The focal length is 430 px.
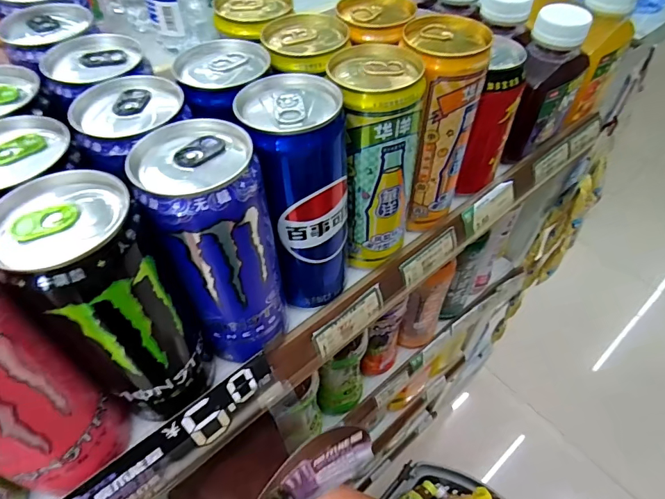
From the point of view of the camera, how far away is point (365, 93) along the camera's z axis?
237 millimetres

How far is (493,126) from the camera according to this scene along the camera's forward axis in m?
0.328

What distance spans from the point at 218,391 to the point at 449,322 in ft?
1.407

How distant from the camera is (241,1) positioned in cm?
29.6

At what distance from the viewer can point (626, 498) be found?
1453mm

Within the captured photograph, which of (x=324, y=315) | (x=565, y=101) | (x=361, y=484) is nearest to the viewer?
(x=324, y=315)

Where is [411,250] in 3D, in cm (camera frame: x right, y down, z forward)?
(6.2, 0.1, 33.8)

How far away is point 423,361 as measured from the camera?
59.7 cm

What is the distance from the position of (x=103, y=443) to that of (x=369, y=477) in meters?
1.095

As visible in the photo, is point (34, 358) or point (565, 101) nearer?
point (34, 358)

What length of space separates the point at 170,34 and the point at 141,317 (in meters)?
0.435

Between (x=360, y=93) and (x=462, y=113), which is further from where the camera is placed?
(x=462, y=113)

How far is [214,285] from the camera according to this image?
0.711 feet

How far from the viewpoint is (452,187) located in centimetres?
33.4

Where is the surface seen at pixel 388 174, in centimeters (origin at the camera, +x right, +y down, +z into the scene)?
(3.3, -4.5, 26.1)

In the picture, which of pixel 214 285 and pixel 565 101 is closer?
pixel 214 285

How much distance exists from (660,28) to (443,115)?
42.4cm

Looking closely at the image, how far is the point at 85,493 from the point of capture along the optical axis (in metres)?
0.226

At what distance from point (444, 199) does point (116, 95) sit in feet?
0.748

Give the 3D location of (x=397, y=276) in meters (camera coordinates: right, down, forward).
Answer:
(0.051, 0.021, 0.336)

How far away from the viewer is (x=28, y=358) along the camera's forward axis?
0.172 m

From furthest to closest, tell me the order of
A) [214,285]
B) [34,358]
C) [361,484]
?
1. [361,484]
2. [214,285]
3. [34,358]

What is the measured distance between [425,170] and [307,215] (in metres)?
0.098
